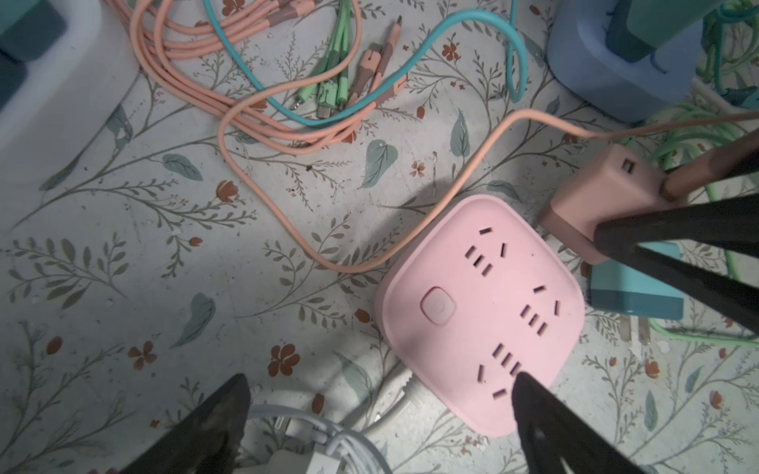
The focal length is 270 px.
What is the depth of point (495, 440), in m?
0.161
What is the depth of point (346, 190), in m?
0.164
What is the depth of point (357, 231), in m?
0.162
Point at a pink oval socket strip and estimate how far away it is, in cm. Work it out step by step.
Position in the image: (480, 303)
Endpoints: (413, 243), (553, 379)
Size in the image = √((553 − 413)² + (379 − 243)²) = 195 px
Real size ≈ 10.0 cm
Distance from the camera = focal length × real size / size in the image = 270 × 10.0 / 195 = 13.8 cm
